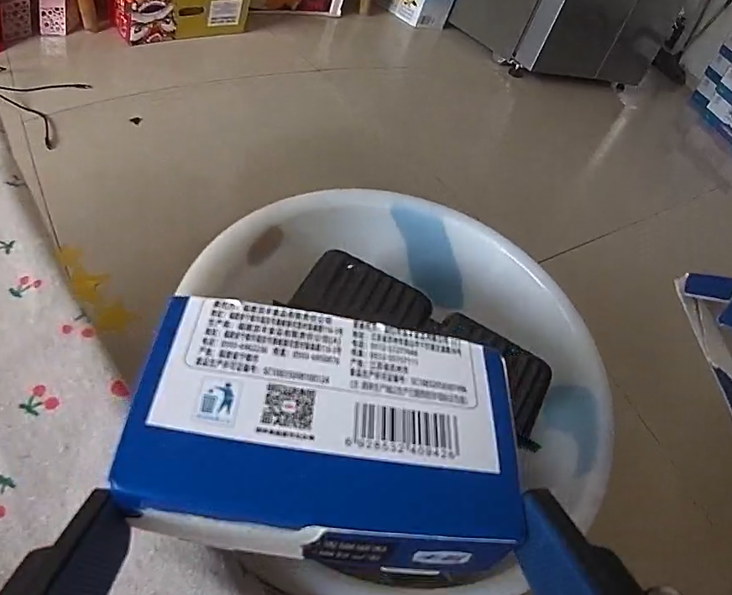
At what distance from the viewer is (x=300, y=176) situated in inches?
29.39

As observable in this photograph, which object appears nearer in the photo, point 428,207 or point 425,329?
point 425,329

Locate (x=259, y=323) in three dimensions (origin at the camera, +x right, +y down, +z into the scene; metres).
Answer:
(-0.026, 0.006, 0.124)

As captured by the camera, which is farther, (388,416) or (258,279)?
(258,279)

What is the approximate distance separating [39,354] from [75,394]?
2.0cm

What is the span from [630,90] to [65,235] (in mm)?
2113

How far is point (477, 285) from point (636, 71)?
6.337 feet

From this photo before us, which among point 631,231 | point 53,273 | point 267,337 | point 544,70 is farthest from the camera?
point 544,70

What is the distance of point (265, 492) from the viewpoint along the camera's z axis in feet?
0.310

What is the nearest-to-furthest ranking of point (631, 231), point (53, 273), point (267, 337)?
1. point (267, 337)
2. point (53, 273)
3. point (631, 231)

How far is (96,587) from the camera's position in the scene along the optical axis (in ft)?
0.256

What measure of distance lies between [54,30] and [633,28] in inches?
66.88

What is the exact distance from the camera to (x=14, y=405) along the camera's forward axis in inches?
4.95

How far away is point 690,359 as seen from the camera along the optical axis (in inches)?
30.96

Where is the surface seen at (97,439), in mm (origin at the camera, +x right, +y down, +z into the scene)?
(-77, 39, 129)

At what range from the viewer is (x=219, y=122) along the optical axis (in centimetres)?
78.6

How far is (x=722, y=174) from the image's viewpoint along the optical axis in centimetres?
164.8

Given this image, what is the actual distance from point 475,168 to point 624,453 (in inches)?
21.99

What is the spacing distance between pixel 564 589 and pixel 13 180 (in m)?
0.244

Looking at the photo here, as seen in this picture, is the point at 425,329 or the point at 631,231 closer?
the point at 425,329

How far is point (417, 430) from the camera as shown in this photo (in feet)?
0.365

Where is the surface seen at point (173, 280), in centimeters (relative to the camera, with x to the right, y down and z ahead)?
(-21.9, -2.2, 56.2)

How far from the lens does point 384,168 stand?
82.5 centimetres
